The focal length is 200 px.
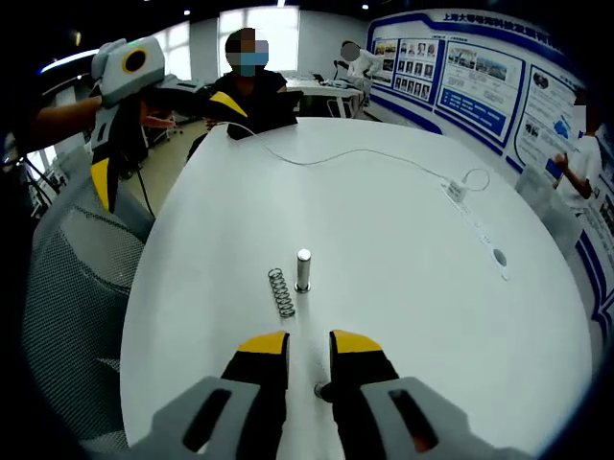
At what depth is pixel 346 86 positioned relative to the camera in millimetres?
1704

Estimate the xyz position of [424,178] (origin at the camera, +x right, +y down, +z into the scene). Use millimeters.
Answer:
(264, -136, 402)

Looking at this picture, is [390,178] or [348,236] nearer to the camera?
[348,236]

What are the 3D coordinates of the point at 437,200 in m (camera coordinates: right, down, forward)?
(0.258, -0.074, 0.346)

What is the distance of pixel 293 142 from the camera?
18.73 inches

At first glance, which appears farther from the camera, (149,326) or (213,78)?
(213,78)

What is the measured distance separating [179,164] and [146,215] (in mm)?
2313

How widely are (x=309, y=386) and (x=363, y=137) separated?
610 millimetres

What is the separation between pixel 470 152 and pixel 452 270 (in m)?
0.86

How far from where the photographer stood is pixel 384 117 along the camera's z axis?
322.0 cm

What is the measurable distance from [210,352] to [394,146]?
63.6cm

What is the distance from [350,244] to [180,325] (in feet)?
0.74

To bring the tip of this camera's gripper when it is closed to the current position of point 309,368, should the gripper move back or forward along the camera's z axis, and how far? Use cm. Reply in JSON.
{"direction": "forward", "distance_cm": 3.0}

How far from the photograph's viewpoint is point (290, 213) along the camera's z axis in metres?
0.29

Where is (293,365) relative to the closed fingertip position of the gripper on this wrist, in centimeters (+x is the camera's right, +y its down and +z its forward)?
(-2.0, 5.4, 3.1)

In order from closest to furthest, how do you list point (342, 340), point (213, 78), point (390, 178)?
point (342, 340) → point (390, 178) → point (213, 78)

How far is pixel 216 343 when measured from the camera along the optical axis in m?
0.16

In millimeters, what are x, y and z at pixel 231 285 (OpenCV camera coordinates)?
(-87, 53, 208)

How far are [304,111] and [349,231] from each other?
254.0 cm

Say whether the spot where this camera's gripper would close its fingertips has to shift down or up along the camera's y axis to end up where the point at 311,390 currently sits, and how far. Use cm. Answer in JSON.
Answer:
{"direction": "down", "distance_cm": 7.3}

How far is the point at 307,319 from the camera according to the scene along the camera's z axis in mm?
188

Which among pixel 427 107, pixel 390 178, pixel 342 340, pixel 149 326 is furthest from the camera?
pixel 427 107

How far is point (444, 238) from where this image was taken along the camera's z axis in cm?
27.5

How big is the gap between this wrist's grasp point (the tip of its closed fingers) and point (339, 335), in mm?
29

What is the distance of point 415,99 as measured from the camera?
87.63 inches

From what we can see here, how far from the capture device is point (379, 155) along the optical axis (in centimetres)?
45.8
